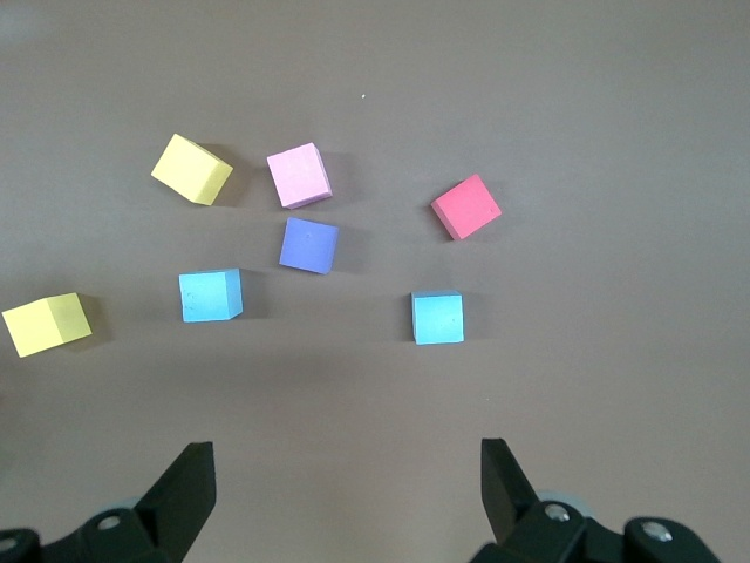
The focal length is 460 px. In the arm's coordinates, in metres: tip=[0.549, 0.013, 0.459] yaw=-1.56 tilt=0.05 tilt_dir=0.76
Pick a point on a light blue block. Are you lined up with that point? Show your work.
Light blue block: pixel (436, 310)
Spot straight below the gripper: (377, 299)
Offset right in the picture ≈ 0.074 m
Offset up in the picture ≈ -0.009 m
Picture right, in the arm's axes = (cos(yaw), sin(yaw)) = (cos(-1.56), sin(-1.56)) = (0.011, -1.000)
Picture up, in the arm's axes = (-sin(yaw), cos(yaw)) = (1.000, 0.011)
Move = offset right · picture right + offset up · picture up = 0.074 · (0.011, -1.000) + (-0.009) · (1.000, 0.011) = (-0.008, -0.074) m
New position = tip + move = (0.549, 0.013) + (-0.008, -0.074) = (0.541, -0.061) m
Length of the move = √((-0.008)² + (-0.074)²) = 0.074 m
Lined up (within 0.02 m)? 0.074 ≥ 0.02, so no
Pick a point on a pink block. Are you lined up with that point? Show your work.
Pink block: pixel (300, 178)
Spot straight below the gripper: (377, 299)
Offset right in the picture ≈ -0.090 m
Offset up in the picture ≈ 0.156 m
Picture right, in the arm's axes = (cos(yaw), sin(yaw)) = (cos(-1.56), sin(-1.56)) = (0.011, -1.000)
Picture up, in the arm's axes = (-sin(yaw), cos(yaw)) = (1.000, 0.011)
Move = offset right · picture right + offset up · picture up = -0.090 · (0.011, -1.000) + 0.156 · (1.000, 0.011) = (0.155, 0.092) m
New position = tip + move = (0.549, 0.013) + (0.155, 0.092) = (0.704, 0.105) m
Length of the move = √(0.155² + 0.092²) = 0.180 m
Lined up (within 0.02 m)? 0.180 ≥ 0.02, so no
